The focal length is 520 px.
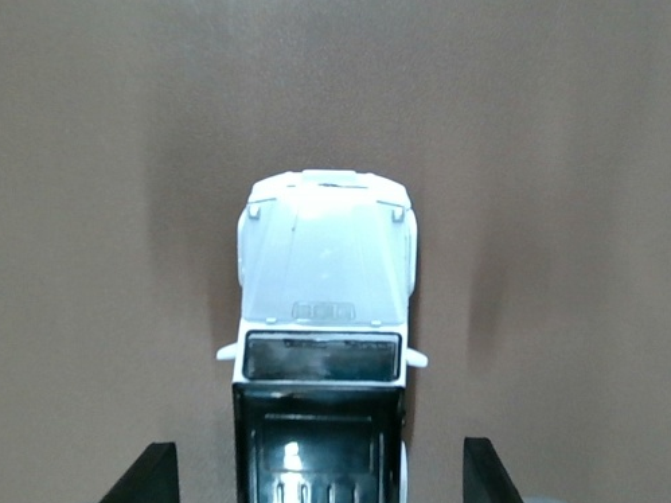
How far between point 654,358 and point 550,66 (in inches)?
4.15

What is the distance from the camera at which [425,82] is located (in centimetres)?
16.1

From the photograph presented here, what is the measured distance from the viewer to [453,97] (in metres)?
0.161

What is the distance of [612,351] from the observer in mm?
175

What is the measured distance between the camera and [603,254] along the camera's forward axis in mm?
169

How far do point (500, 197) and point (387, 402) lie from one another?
0.079m

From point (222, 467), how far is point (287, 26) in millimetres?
151

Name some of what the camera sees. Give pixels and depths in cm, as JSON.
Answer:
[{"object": "boxy white jeep toy", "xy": [324, 374], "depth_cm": 13.0}]

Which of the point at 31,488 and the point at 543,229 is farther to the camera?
the point at 31,488

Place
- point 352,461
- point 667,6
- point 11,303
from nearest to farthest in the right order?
point 352,461 < point 667,6 < point 11,303

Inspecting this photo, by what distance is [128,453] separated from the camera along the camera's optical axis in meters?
0.187

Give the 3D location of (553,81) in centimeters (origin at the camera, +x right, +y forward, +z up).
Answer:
(6.8, 15.9, 5.3)

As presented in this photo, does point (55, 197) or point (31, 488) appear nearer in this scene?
point (55, 197)

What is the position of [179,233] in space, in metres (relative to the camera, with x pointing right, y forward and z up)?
(-0.051, 0.172, 0.006)

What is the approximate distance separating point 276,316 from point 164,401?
7.1 centimetres

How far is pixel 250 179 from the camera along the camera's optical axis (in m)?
0.168

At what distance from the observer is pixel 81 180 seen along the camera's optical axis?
0.170 meters

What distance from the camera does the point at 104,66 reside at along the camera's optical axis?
0.163 m
